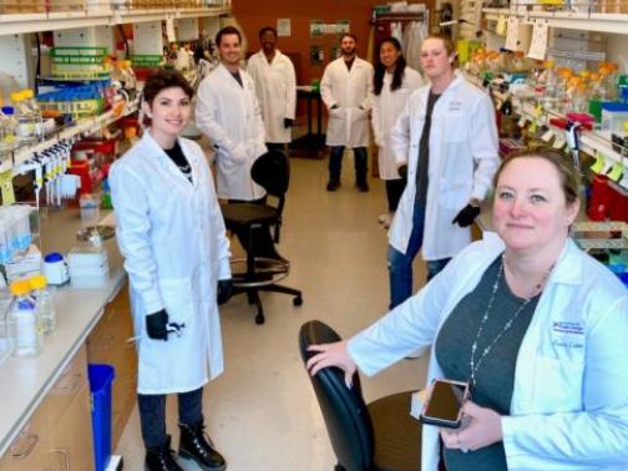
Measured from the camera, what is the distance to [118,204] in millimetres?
2829

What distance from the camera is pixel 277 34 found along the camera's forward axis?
41.1ft

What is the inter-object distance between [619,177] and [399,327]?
1269 mm

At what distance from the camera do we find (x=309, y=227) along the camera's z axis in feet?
22.7

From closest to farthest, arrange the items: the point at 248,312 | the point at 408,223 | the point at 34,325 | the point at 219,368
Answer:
the point at 34,325 → the point at 219,368 → the point at 408,223 → the point at 248,312

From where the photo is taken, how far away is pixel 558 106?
13.1 feet

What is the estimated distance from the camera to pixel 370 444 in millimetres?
2115

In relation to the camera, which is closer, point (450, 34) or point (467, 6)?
point (467, 6)

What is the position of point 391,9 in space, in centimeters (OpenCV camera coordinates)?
(106, -309, 1093)

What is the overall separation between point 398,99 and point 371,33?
188 inches

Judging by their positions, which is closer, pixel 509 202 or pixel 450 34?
pixel 509 202

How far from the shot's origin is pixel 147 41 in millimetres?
5832

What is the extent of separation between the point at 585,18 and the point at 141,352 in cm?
222

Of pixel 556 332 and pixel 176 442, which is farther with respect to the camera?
pixel 176 442

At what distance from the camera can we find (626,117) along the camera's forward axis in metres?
3.23

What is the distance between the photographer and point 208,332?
3.14 metres

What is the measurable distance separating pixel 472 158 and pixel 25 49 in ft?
7.40

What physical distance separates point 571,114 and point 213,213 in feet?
5.49

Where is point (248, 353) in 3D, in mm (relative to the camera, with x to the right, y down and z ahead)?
(-360, 648, 4407)

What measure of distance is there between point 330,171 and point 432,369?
6470 millimetres

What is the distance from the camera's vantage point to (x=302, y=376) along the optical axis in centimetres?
411

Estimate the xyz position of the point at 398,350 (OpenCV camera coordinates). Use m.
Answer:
(0.23, 0.32, 2.21)

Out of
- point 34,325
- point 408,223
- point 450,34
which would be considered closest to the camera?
point 34,325
